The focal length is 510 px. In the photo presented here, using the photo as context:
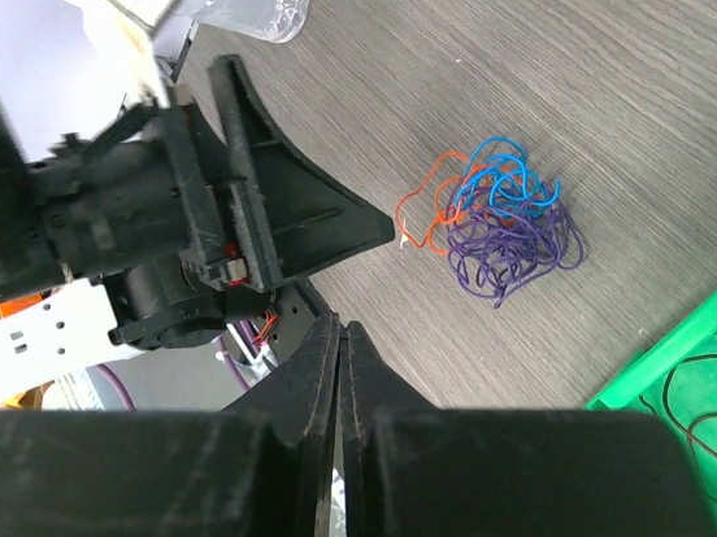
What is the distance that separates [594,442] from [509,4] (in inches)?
13.32

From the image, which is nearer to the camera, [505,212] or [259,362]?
[505,212]

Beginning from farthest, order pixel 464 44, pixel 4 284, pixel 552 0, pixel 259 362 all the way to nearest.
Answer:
pixel 259 362 → pixel 464 44 → pixel 552 0 → pixel 4 284

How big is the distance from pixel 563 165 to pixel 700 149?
0.069 m

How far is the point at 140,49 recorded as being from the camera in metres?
0.215

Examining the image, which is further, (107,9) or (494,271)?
(494,271)

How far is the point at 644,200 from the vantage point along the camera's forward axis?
281 millimetres

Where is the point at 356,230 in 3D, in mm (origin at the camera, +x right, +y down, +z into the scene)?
(-1, -19, 259)

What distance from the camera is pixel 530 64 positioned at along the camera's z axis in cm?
31.0

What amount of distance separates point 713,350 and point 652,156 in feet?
0.352

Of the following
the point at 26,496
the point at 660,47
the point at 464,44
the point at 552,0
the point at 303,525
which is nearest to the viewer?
the point at 26,496

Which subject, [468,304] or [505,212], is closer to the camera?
[505,212]

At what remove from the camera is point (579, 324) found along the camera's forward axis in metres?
0.312

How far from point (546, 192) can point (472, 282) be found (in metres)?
0.078

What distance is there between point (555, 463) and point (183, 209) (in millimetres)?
215

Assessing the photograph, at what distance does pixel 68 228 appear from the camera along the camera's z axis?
0.203 m

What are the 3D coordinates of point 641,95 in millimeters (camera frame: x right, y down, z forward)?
(153, -94, 276)

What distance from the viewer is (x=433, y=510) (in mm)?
31

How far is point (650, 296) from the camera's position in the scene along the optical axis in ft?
0.938

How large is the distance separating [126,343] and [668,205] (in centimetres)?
35.0

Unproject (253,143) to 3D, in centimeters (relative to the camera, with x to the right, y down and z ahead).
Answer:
(-4.6, -5.5, 22.2)

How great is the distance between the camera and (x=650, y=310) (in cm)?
28.7

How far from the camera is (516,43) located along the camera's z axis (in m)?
0.314
